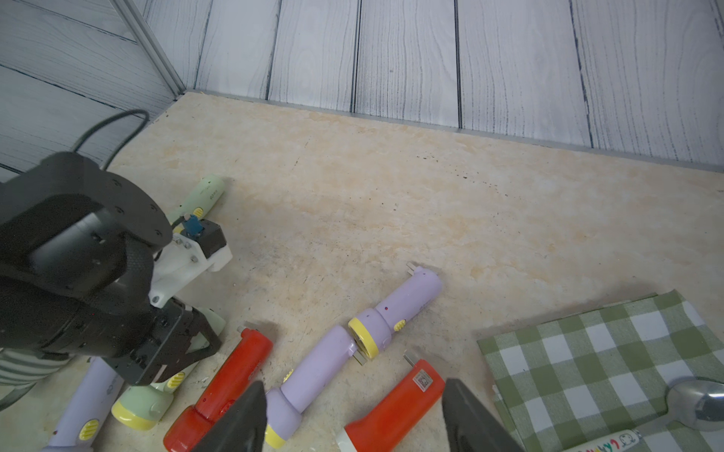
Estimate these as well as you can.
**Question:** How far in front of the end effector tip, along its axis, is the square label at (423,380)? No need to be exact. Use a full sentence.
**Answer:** Looking down the gripper's axis, the fingertips are behind the square label at (423,380) by 0.11 m.

